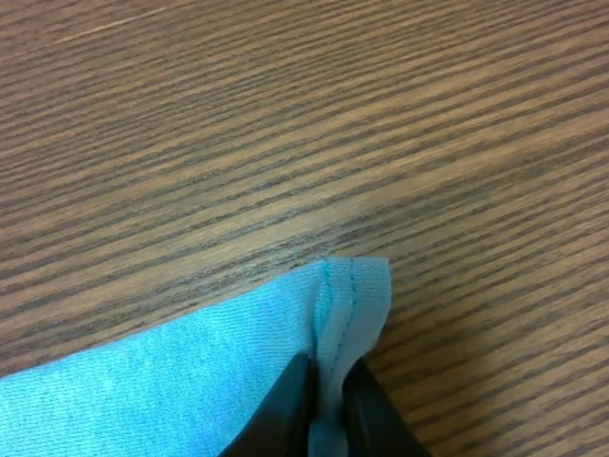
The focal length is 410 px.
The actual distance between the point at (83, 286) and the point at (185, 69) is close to 67 millimetres.
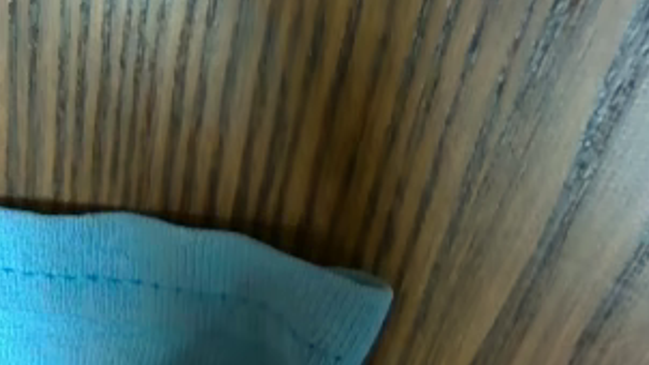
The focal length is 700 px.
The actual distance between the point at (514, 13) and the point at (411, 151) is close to 17 millimetres.
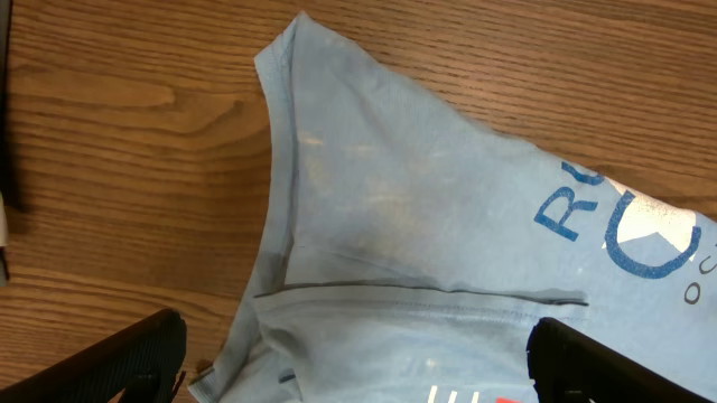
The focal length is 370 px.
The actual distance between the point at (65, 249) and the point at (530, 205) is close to 284 millimetres.
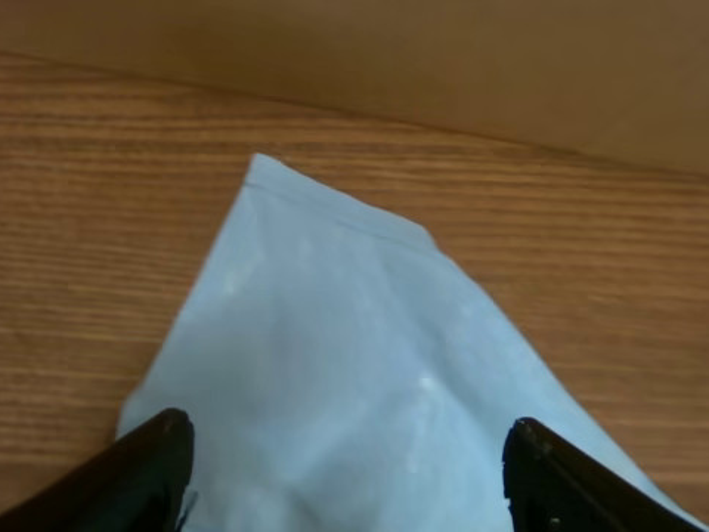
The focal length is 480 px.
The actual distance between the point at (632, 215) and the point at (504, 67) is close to 110 millimetres.
